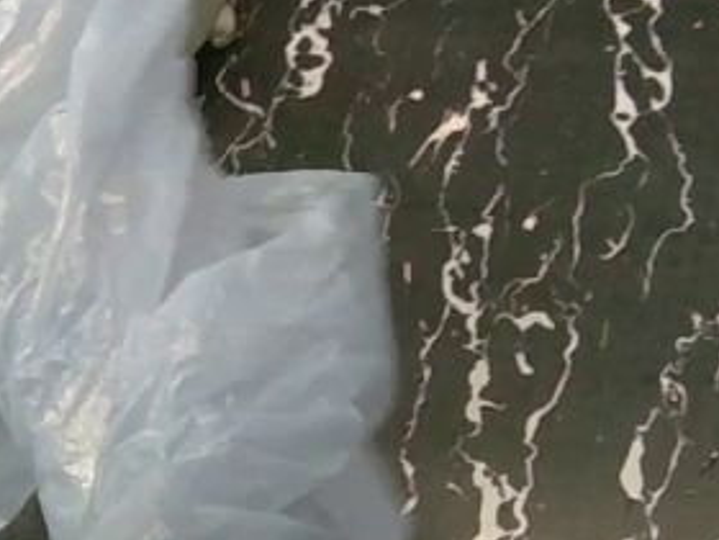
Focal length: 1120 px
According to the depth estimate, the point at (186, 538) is 90 millimeters from the camera.
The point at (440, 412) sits 507 millimeters from the camera.
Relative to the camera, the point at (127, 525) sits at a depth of 93 millimeters.
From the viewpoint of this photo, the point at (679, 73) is 550 millimeters away.
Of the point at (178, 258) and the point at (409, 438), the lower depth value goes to the point at (178, 258).
